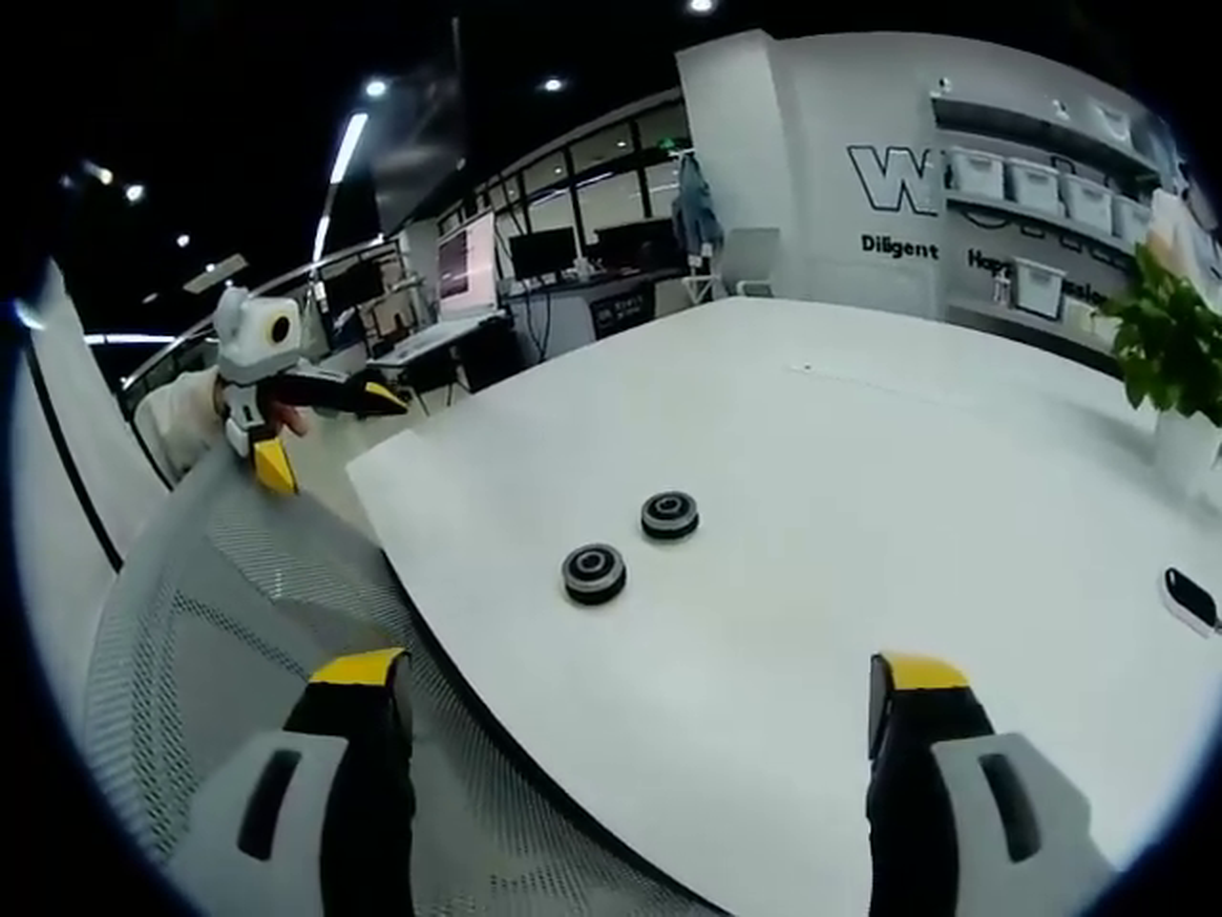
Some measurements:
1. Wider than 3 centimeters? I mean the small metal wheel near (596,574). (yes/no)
yes
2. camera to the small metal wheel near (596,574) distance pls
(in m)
0.257 meters
